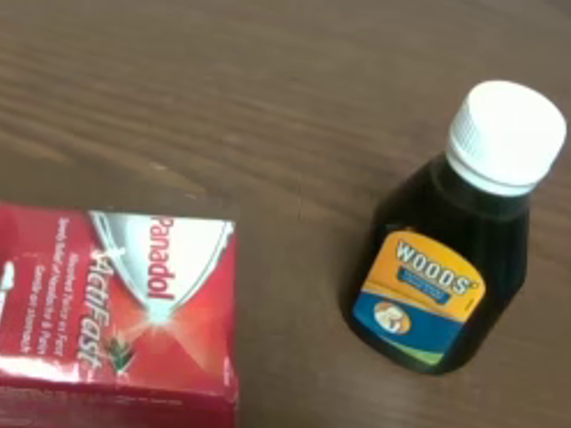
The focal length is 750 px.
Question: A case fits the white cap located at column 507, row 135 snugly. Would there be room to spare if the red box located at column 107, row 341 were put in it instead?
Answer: No

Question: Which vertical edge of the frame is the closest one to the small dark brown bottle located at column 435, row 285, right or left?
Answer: Right

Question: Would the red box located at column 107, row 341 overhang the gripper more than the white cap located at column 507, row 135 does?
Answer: Yes

